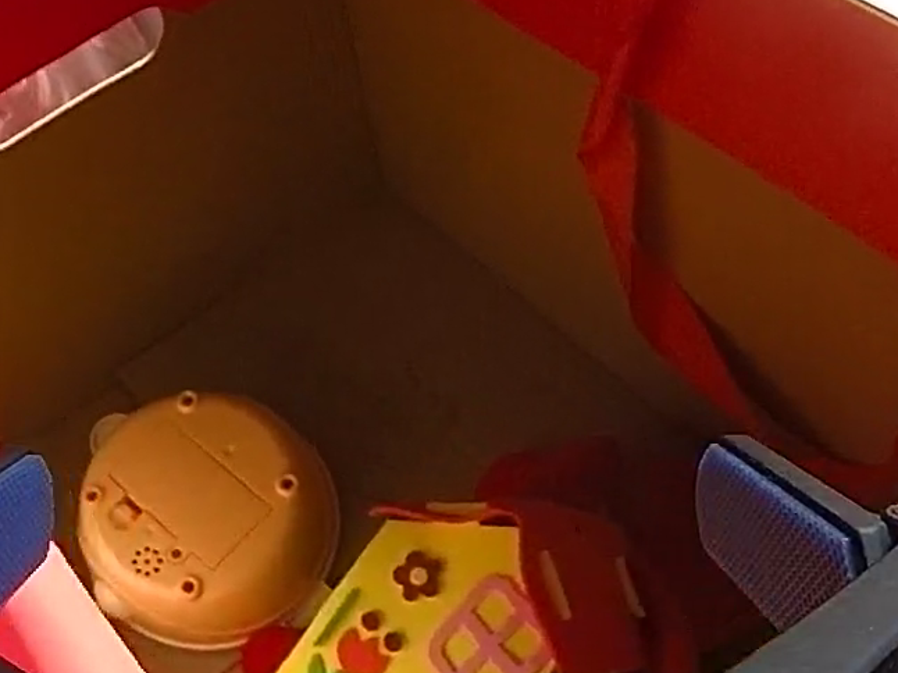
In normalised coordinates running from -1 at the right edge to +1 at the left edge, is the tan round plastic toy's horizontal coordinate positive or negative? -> positive
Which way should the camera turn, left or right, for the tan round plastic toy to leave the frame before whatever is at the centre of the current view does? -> right
